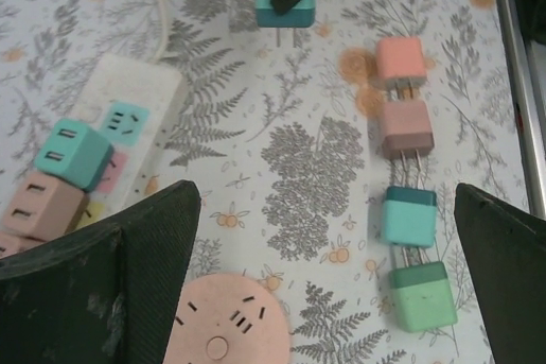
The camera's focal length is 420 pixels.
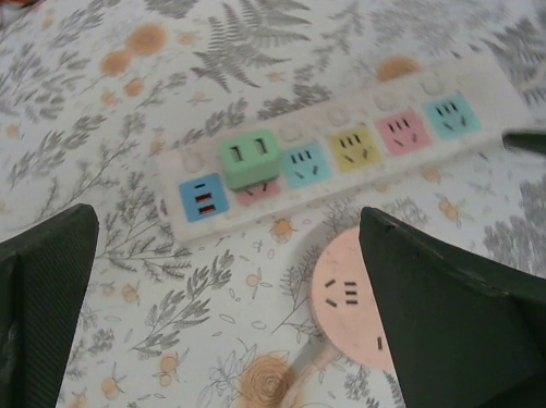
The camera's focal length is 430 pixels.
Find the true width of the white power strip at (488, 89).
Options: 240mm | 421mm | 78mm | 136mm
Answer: 78mm
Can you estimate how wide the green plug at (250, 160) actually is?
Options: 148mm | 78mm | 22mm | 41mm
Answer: 41mm
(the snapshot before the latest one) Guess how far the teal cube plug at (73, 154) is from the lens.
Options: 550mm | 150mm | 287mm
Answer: 287mm
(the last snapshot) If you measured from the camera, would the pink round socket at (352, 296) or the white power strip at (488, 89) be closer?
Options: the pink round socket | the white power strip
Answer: the pink round socket
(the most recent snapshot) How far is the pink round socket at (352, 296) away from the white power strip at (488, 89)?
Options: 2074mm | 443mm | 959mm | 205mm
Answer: 205mm
